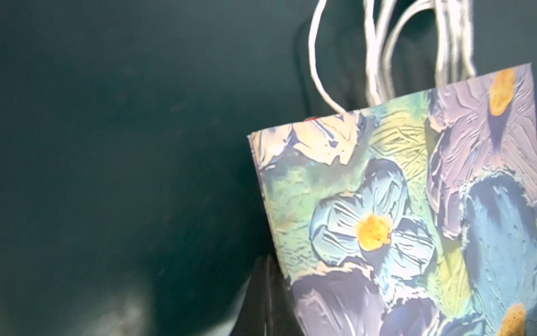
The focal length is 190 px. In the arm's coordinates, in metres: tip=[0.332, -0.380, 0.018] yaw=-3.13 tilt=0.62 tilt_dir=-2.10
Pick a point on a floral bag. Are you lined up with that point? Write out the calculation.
Floral bag: at (406, 203)
Going straight down, the gripper lands at: (261, 262)
Gap right in the picture ~ 0.073 m
Gap up in the picture ~ 0.030 m
Picture right, in the arm's axes = (cos(yaw), sin(yaw)) = (cos(-3.13), sin(-3.13)) = (-1.000, -0.012)
Picture up, in the arm's axes = (-sin(yaw), cos(yaw)) = (0.012, -1.000)
Move = gap right * picture right + gap up * picture up = 0.073 * (-1.000, -0.012) + 0.030 * (0.012, -1.000) = (-0.073, -0.031) m
Target = tip + move = (0.332, -0.380) + (-0.073, -0.031) = (0.259, -0.411) m
Distance to move = sqrt((-0.073)**2 + (-0.031)**2) = 0.079 m
Lined up (within 0.02 m)? 0.079 >= 0.02, so no
